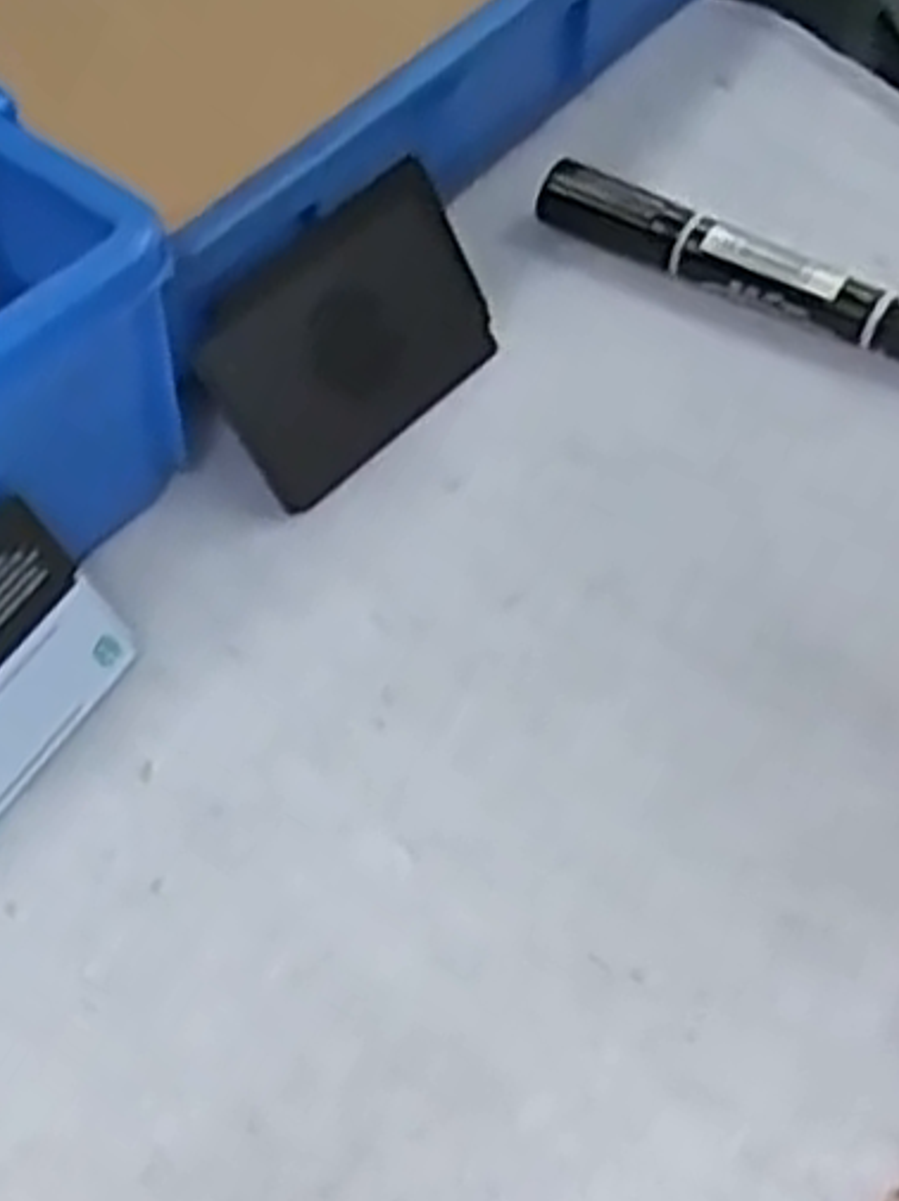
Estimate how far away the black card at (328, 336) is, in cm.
46.6
